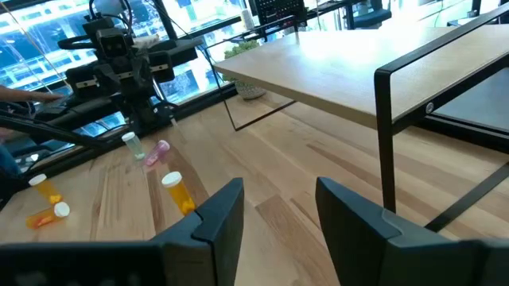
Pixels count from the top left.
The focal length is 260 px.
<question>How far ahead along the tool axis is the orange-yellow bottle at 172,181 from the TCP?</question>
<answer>Still 21 centimetres.</answer>
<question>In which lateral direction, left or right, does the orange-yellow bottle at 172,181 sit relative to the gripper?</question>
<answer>Left, that's it.</answer>
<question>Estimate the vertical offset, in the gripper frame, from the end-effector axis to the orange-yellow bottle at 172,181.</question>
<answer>Go 11 centimetres down.</answer>
